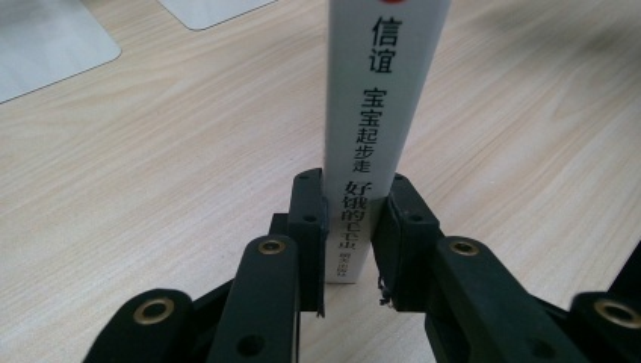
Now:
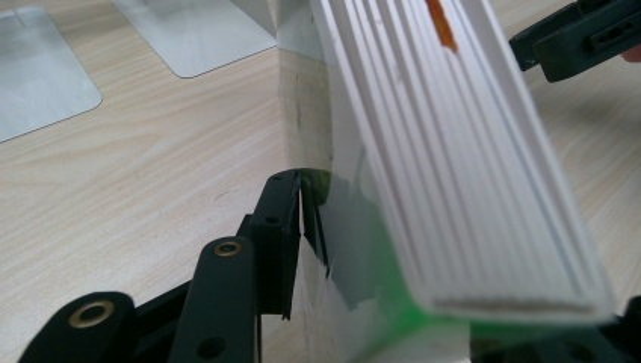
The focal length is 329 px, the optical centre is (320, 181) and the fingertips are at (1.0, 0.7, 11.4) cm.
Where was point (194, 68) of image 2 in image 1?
[204, 22]
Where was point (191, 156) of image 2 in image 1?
[207, 94]
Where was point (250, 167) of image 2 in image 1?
[262, 100]
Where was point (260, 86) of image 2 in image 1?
[269, 33]
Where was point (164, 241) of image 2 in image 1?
[186, 163]
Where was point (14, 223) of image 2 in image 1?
[52, 154]
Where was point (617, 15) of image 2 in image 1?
out of view
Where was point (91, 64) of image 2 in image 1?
[108, 23]
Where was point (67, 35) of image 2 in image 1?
[85, 1]
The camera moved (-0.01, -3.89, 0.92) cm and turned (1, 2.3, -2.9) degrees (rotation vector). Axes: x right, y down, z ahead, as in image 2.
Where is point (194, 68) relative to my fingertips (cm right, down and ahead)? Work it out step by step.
Same point in image 1: (204, 22)
Lens distortion: small
Corrected for the turn = (204, 22) rotated by (-1, -2.3, 2.9) degrees = (198, 21)
Parallax in y = 21 - 68 = -47 px
Pixels from centre = 21 - 181 = -160 px
Depth = (focal length * move down - pixels from centre * move ahead) / parallax = (329 * (-3.89) - (-160) * 0.92) / (-47) = (-1279.81 - (-147.2)) / (-47) = -1132.61 / (-47) = 24.1 cm
Right of the camera = (x - centre x) * depth / focal length = (194 - 320) * 24.1 / 329 = -9.2 cm
Down from the camera = (y - centre y) * depth / focal length = (68 - 181) * 24.1 / 329 = -8.3 cm
Offset = (right, down, depth) - fingertips = (-9.2, -8.3, 24.1) - (1.0, 0.7, 11.4) = (-10.2, -9.0, 12.7) cm
Between the fingers? no
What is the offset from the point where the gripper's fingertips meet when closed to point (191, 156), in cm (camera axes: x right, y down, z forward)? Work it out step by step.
Same point in image 1: (207, 94)
Lens distortion: small
Corrected for the turn = (207, 94) rotated by (-1, -2.3, 2.9) degrees = (197, 93)
Parallax in y = 93 - 156 = -63 px
Pixels from centre = 93 - 181 = -88 px
Depth = (focal length * move down - pixels from centre * move ahead) / parallax = (329 * (-3.89) - (-88) * 0.92) / (-63) = (-1279.81 - (-80.96)) / (-63) = -1198.85 / (-63) = 19.0 cm
Right of the camera = (x - centre x) * depth / focal length = (191 - 320) * 19.0 / 329 = -7.4 cm
Down from the camera = (y - centre y) * depth / focal length = (156 - 181) * 19.0 / 329 = -1.4 cm
Offset = (right, down, depth) - fingertips = (-7.4, -1.4, 19.0) - (1.0, 0.7, 11.4) = (-8.4, -2.1, 7.6) cm
Between the fingers? no
